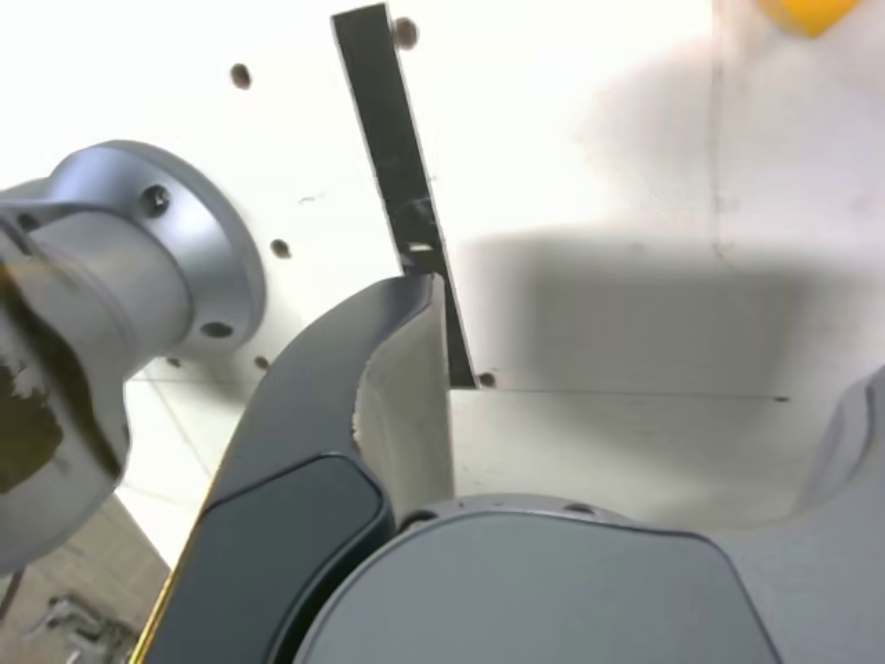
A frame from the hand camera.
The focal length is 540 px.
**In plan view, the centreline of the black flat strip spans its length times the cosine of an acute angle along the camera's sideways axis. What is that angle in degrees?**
76

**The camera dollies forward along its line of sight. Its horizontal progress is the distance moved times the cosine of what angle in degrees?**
52

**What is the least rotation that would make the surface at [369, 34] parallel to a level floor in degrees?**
1

